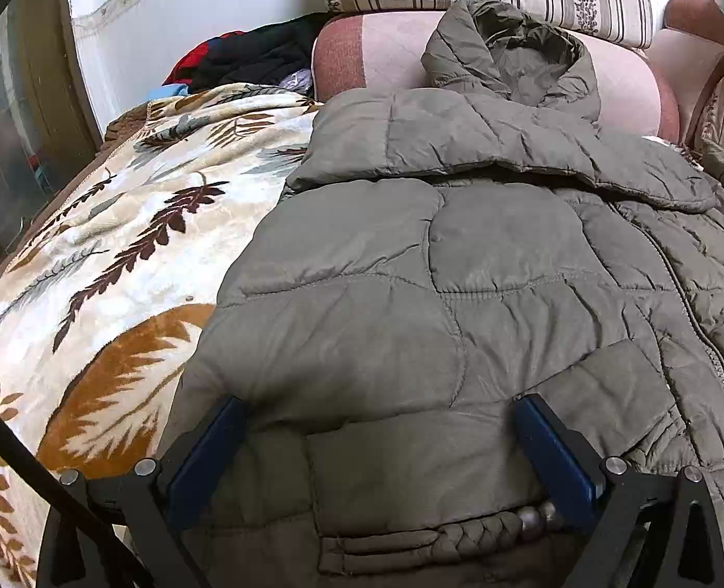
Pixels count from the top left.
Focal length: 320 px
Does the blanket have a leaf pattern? Yes, it does.
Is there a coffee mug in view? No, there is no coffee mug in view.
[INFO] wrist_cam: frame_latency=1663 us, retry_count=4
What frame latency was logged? 1663 us
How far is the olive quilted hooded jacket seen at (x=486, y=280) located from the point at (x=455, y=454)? 8 centimeters
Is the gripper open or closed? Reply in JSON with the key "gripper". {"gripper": "open"}
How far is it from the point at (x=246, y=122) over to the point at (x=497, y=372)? 50 centimeters
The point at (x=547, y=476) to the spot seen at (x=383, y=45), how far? 61 centimeters
